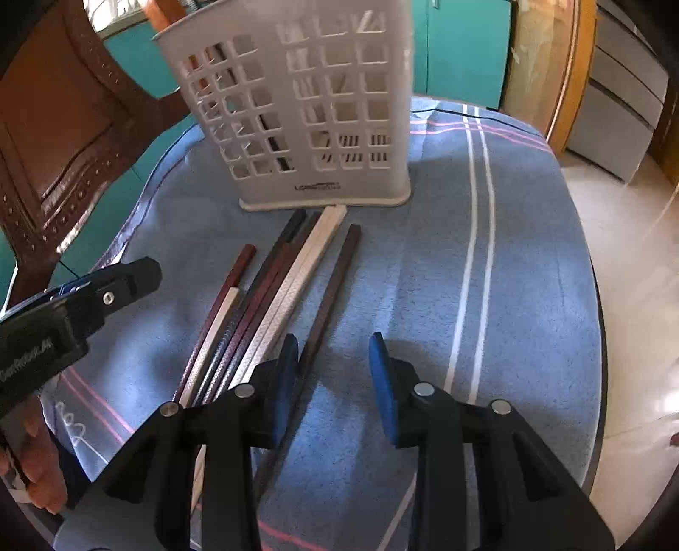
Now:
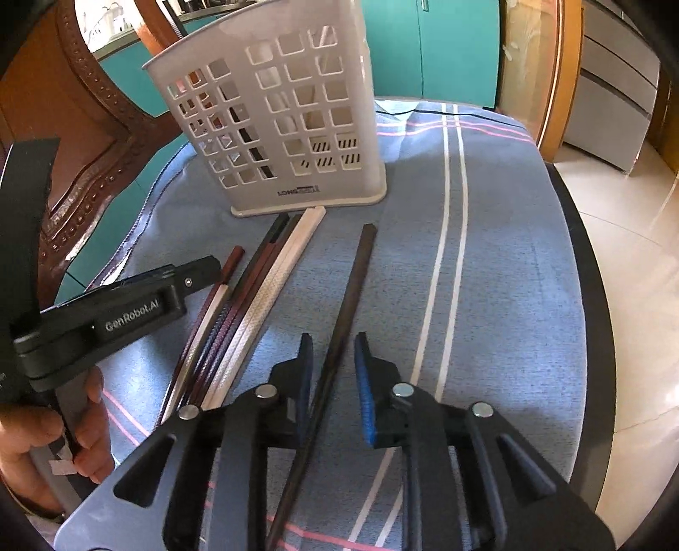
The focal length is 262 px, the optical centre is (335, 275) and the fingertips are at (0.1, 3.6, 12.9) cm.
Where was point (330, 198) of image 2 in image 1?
[352, 196]
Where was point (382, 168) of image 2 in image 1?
[407, 168]
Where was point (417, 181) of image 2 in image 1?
[442, 185]
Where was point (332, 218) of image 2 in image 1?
[354, 219]
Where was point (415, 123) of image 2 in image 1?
[436, 123]
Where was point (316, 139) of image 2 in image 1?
[344, 132]
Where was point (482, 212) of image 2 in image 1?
[507, 223]
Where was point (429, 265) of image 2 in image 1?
[457, 276]
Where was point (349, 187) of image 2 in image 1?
[374, 187]
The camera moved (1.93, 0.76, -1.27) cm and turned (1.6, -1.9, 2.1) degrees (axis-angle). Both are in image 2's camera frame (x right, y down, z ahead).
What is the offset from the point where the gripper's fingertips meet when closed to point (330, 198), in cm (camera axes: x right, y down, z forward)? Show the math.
Same point in image 1: (352, 196)
Lens distortion: small
With the camera's turn undone = (352, 196) rotated by (-1.6, 1.9, -2.1) degrees = (358, 203)
Shift in x = 358 - 330 = 28 px
Pixels from centre = 358 - 335 = 23 px
Depth = (focal length * move right - pixels from centre * move ahead) / shift = (262 * 1.93 - 23 * (-1.27)) / 28 = (505.66 - (-29.21)) / 28 = 534.87 / 28 = 19.1 cm
Right of the camera: about -0.4 cm
Down from the camera: about -5.8 cm
Offset = (right, down, depth) - fingertips = (-0.4, -5.8, 19.1) - (0.1, 3.6, 12.9) = (-0.5, -9.4, 6.2) cm
Is that point where the fingertips would close? no
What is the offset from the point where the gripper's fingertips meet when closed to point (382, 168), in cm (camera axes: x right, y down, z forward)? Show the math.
Same point in image 1: (407, 168)
Lens distortion: small
With the camera's turn undone = (407, 168) rotated by (-1.6, 1.9, -2.1) degrees = (412, 173)
Shift in x = 412 - 382 = 30 px
Pixels from centre = 412 - 335 = 77 px
Depth = (focal length * move right - pixels from centre * move ahead) / shift = (262 * 1.93 - 77 * (-1.27)) / 30 = (505.66 - (-97.79)) / 30 = 603.45 / 30 = 20.1 cm
Right of the camera: about 3.9 cm
Down from the camera: about -8.9 cm
Offset = (right, down, depth) - fingertips = (3.9, -8.9, 20.1) - (0.1, 3.6, 12.9) = (3.8, -12.5, 7.2) cm
Is that point where the fingertips would close? no
